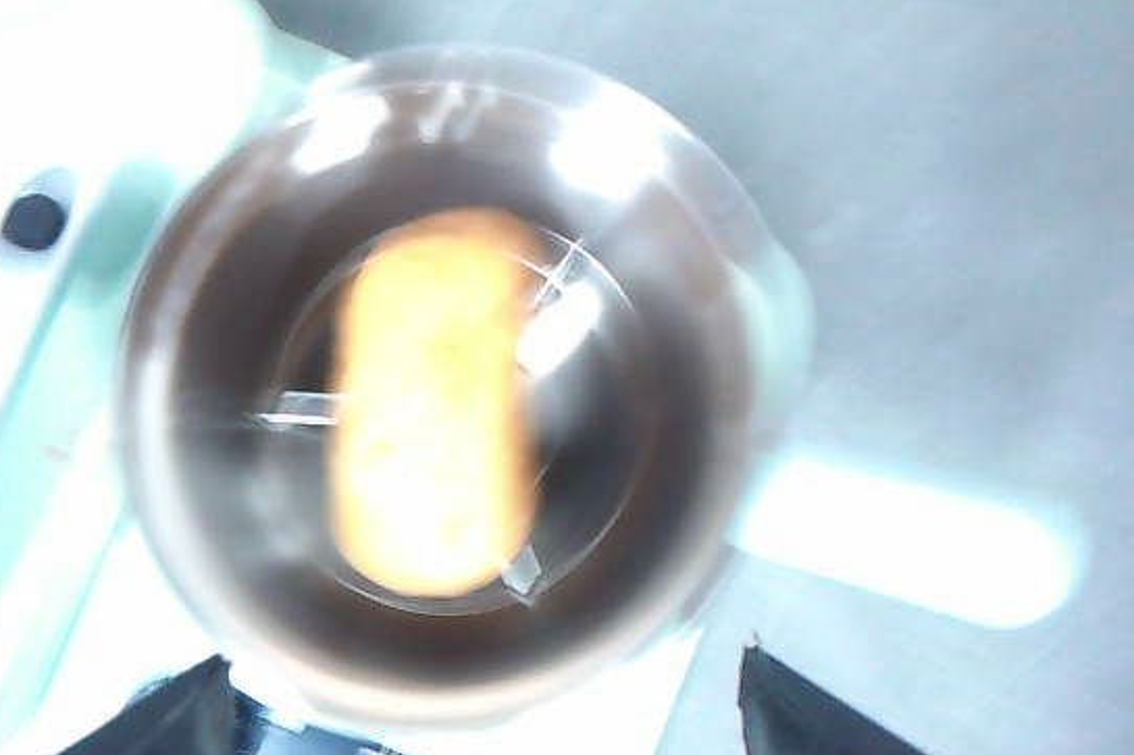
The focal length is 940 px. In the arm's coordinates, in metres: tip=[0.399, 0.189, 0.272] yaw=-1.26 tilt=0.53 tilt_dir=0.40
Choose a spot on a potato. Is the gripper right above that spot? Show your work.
Potato: at (433, 471)
Where the gripper would land: (506, 648)
Offset right in the image ≈ -0.018 m
Offset up in the image ≈ 0.042 m
Image right, in the arm's axes = (cos(yaw), sin(yaw)) = (cos(-1.26), sin(-1.26)) = (0.306, -0.952)
Image up, in the arm's axes = (-sin(yaw), cos(yaw)) = (0.952, 0.306)
Move = offset right × image right + offset up × image up = -0.018 × (0.306, -0.952) + 0.042 × (0.952, 0.306) = (0.034, 0.030) m
Goal = tip + move = (0.399, 0.189) + (0.034, 0.030) = (0.433, 0.219) m
Distance to move = √(0.034² + 0.030²) = 0.045 m
Lined up (within 0.02 m)? 0.045 ≥ 0.02, so no
